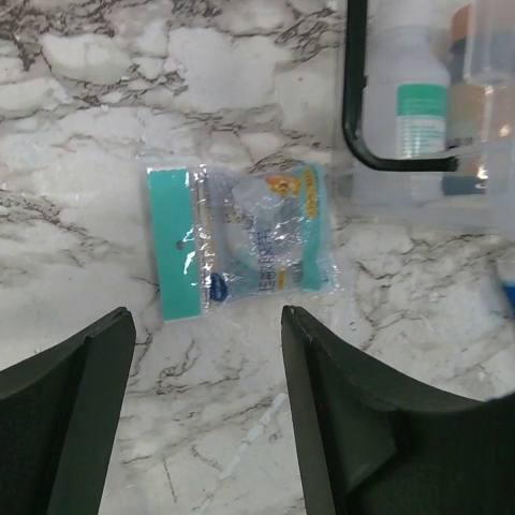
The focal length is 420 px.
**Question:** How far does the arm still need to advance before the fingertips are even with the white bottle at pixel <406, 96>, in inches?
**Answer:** Around 4.1 in to go.

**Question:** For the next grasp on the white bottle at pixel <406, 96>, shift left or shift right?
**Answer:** Pretty sure it's right.

